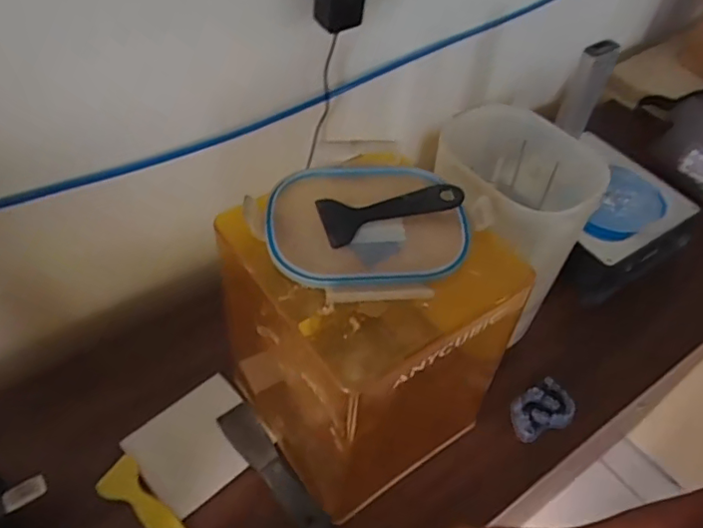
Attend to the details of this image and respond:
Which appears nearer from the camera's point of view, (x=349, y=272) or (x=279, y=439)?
(x=349, y=272)

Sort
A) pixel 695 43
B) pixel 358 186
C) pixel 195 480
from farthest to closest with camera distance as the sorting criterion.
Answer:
pixel 695 43 > pixel 195 480 > pixel 358 186

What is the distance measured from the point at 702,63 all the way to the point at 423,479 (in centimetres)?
95.8

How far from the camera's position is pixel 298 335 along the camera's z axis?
0.451 metres

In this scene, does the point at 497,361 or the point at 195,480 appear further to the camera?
the point at 497,361

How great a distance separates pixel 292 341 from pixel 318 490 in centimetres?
25.2

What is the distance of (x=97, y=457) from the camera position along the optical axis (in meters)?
0.691

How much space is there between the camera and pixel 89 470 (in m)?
0.680

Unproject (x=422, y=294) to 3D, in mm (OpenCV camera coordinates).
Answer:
(56, 25, 457)

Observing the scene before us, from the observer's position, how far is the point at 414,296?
1.493 feet

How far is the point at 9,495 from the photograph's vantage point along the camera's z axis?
56.8cm

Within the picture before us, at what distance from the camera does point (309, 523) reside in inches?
24.08

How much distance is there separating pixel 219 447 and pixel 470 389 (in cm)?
30.7

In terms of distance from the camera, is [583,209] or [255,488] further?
[255,488]

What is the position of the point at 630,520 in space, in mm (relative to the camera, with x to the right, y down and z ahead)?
(198, 182, 406)

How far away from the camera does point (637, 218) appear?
84.2 cm

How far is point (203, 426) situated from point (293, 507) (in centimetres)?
14.2

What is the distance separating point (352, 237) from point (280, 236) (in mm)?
62

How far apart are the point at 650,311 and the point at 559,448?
273 millimetres

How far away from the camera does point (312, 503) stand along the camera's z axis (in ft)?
2.045

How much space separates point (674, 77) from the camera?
112.0cm

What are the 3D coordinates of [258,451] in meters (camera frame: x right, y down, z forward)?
(-0.107, 0.217, 0.659)

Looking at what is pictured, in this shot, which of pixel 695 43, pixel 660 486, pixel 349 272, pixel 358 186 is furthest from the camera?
pixel 660 486
